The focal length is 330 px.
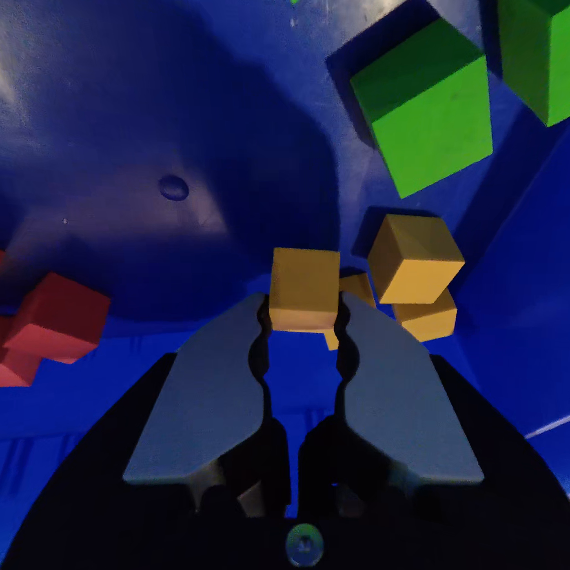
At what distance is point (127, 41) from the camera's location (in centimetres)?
8.8

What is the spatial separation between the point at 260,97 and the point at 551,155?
10.2cm

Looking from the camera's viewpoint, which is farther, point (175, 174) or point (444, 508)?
point (175, 174)

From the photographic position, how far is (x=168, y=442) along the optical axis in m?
0.068

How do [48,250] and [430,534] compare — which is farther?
[48,250]

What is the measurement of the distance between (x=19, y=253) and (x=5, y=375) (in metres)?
0.062

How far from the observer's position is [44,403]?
0.166m

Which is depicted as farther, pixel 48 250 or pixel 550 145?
pixel 48 250

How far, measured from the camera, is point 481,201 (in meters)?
0.130

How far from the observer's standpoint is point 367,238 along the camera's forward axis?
0.141 m

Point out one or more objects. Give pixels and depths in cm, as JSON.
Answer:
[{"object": "yellow cube", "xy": [303, 287], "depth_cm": 11.9}, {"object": "blue bin", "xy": [125, 97], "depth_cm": 9.7}]

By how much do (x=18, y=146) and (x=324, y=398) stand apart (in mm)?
151

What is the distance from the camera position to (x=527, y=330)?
5.26 inches

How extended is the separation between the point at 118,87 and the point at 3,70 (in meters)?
0.026

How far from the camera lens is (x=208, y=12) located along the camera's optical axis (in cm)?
8.5

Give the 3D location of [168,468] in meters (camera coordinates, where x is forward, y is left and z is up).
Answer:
(0.062, 0.022, -0.036)

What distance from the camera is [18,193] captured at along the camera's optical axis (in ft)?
0.382

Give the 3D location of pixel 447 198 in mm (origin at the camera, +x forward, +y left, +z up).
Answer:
(128, -64, 32)
